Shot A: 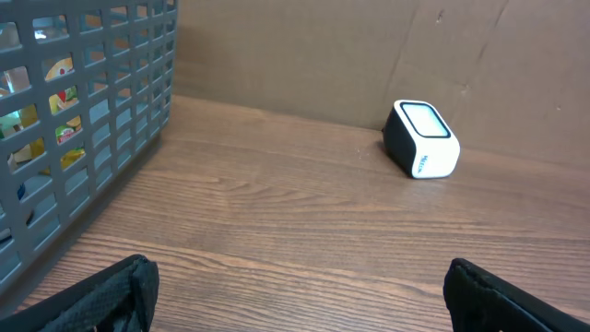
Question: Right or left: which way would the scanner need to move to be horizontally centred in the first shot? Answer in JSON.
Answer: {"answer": "left"}

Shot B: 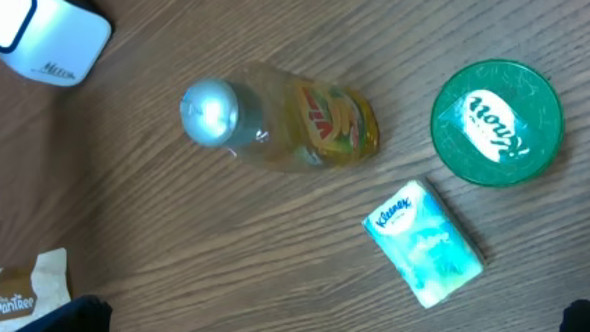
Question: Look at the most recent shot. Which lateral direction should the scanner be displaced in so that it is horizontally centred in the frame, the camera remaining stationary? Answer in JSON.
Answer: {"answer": "right"}

